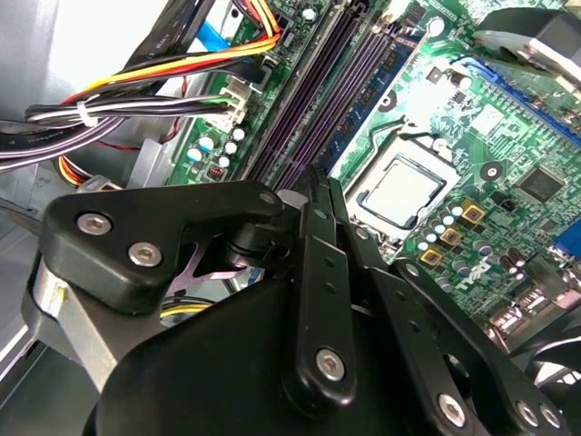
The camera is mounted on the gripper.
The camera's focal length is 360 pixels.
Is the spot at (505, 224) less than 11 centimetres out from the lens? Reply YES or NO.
NO

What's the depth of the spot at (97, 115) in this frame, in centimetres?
13.7 centimetres

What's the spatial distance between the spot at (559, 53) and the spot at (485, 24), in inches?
1.5 inches

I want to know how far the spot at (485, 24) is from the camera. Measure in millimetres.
137 millimetres

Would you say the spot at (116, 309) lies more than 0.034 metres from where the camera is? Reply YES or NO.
YES

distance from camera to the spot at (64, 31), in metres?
0.190 metres

